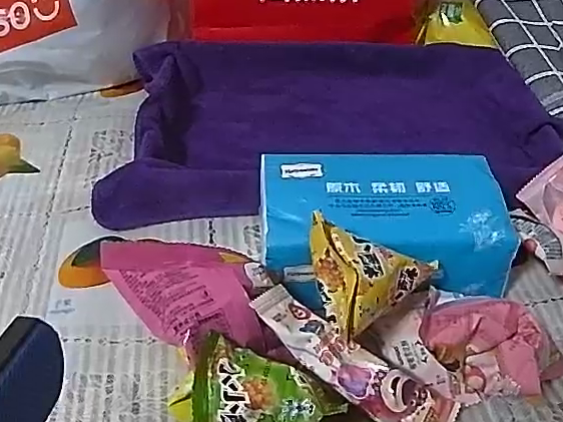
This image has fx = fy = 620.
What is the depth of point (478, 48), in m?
0.610
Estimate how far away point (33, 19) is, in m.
0.497
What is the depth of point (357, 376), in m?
0.297
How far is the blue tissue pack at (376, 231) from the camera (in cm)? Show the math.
Physical span ~ 15.2 cm
Opposite edges: (263, 231), (515, 231)
Span in the image = 515 - 263 = 252 px
Depth = focal length * physical span / span in the image = 620 * 15.2 / 252 = 37.4 cm
